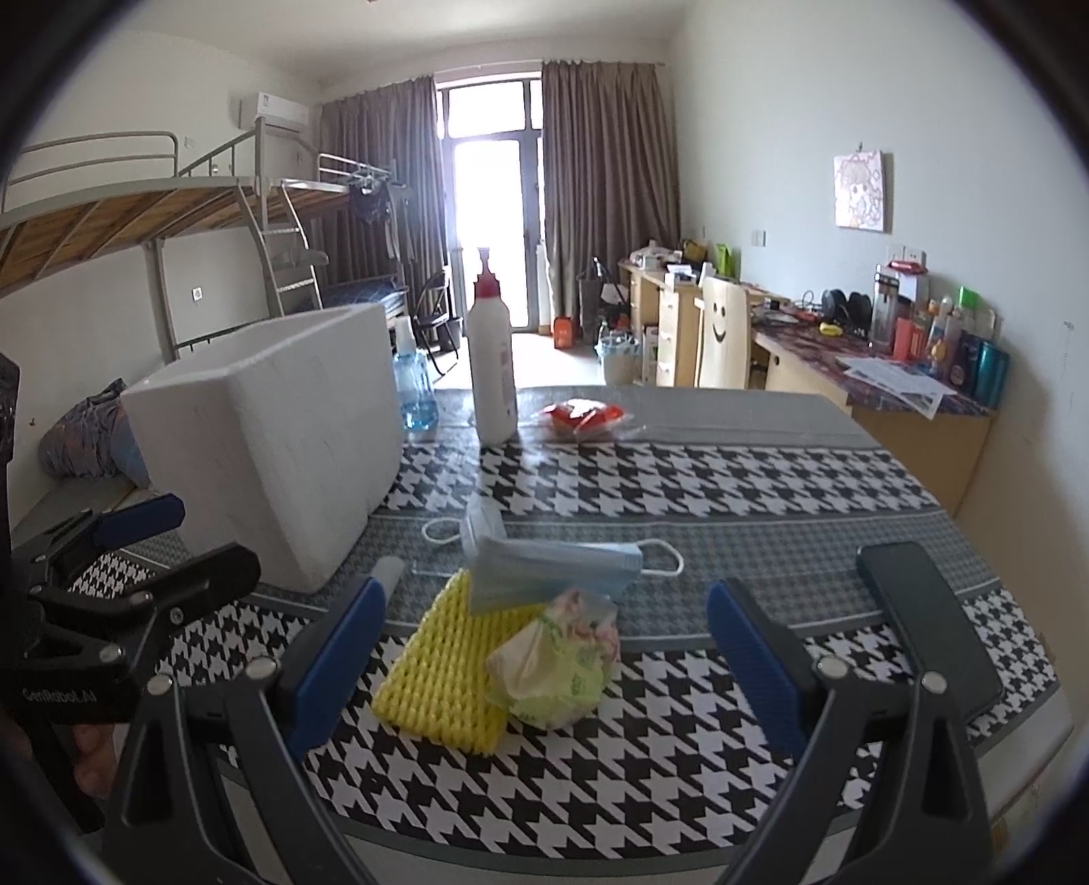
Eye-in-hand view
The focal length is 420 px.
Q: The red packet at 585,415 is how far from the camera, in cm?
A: 41.4 centimeters
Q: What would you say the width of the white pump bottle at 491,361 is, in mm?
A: 41 millimeters
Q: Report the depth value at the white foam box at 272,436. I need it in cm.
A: 19.5 centimeters
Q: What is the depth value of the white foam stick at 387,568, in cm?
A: 25.2 centimeters
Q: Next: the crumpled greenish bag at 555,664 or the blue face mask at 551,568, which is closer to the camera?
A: The crumpled greenish bag
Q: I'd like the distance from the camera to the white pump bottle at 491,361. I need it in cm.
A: 37.3 centimeters
